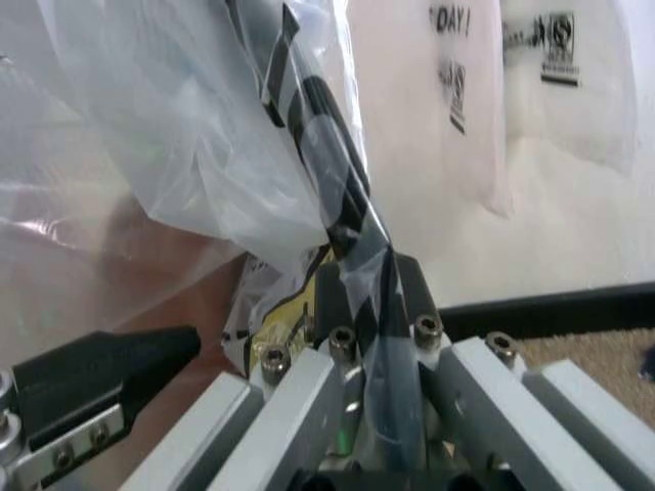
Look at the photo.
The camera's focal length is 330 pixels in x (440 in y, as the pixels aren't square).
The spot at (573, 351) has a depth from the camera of 40 cm.
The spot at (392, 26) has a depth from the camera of 34 cm.
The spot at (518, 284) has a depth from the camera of 42 cm.
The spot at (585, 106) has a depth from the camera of 26 cm.
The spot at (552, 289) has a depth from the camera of 41 cm.
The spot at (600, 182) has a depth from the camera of 34 cm.
